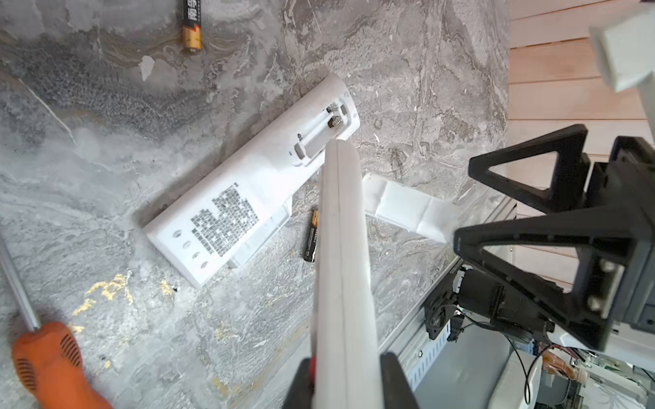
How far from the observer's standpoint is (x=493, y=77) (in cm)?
53.7

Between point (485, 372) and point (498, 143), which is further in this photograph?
point (485, 372)

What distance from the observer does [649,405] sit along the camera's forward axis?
66.7 cm

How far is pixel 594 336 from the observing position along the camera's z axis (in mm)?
150

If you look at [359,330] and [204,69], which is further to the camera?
[204,69]

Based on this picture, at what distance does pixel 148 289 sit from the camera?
0.211 meters

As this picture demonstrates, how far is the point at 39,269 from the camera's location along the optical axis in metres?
0.174

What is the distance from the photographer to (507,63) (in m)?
0.579

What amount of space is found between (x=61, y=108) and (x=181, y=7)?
83 millimetres

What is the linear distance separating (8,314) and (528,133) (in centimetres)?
79.2

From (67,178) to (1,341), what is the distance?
78mm

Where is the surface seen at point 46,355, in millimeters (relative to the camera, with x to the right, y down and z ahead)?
(-132, 66, 167)

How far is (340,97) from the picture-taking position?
26.4 centimetres

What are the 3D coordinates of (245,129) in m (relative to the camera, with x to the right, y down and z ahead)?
(-0.058, -0.050, 0.236)

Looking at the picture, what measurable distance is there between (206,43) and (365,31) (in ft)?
0.522

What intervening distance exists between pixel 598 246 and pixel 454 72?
1.181 ft

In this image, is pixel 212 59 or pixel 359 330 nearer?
pixel 359 330

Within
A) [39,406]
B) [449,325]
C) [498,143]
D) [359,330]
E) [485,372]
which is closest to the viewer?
[359,330]

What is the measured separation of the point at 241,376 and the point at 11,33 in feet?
0.795

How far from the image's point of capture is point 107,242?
191 mm

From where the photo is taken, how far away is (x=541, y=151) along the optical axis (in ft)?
0.739

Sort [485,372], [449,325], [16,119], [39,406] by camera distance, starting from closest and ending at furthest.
1. [16,119]
2. [39,406]
3. [449,325]
4. [485,372]

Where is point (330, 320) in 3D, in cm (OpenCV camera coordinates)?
(0.1, 2.9, 9.0)
